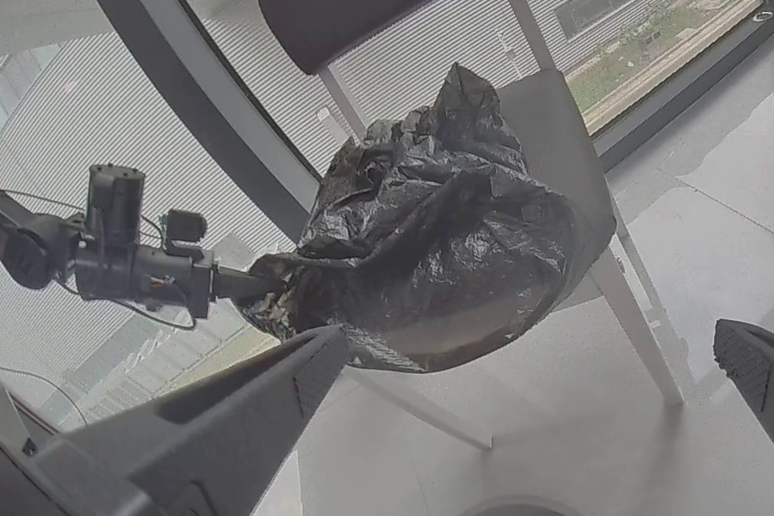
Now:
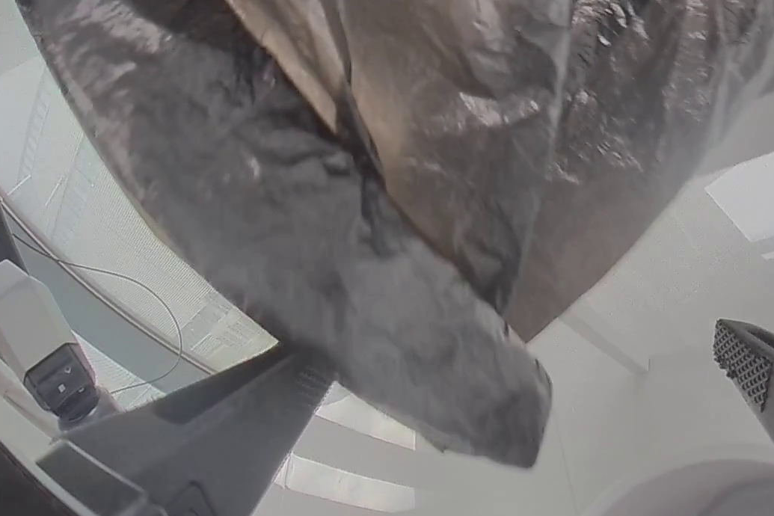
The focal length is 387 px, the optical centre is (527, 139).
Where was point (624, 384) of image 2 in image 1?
[474, 459]
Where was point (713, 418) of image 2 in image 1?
[542, 481]
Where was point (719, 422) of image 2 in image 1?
[546, 484]
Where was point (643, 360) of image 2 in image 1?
[486, 439]
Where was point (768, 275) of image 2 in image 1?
[581, 368]
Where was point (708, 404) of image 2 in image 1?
[538, 470]
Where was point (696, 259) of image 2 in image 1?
[527, 356]
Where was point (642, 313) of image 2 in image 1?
[486, 401]
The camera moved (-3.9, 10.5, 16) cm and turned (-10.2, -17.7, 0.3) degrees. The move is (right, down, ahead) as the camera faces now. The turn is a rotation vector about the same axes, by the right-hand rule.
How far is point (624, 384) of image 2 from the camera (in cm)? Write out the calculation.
In image 1: (474, 459)
Lens distortion: too large to triangulate
Depth by eye ≈ 47.9 cm
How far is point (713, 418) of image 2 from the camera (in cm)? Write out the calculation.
In image 1: (542, 481)
Lens distortion: too large to triangulate
Depth by eye ≈ 37.6 cm
